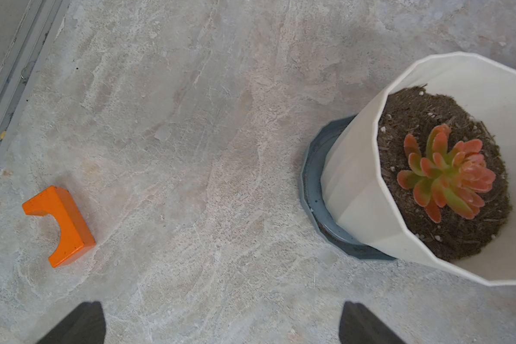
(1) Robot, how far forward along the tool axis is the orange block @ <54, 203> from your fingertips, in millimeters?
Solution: 145
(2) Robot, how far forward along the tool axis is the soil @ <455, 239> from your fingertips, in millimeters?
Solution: 99
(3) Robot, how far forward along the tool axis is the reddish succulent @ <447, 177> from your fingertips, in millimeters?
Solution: 112
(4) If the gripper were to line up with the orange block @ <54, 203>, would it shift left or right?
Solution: left
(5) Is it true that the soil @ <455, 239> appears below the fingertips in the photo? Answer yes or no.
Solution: no
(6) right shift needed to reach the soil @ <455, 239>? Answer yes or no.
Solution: yes
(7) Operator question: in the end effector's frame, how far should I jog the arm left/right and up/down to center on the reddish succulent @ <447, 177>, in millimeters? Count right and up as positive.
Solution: 158, -22
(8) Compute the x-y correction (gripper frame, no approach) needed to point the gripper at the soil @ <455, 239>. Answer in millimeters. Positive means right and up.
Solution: 170, -63
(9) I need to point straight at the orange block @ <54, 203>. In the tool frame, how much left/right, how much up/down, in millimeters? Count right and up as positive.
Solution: -148, -67
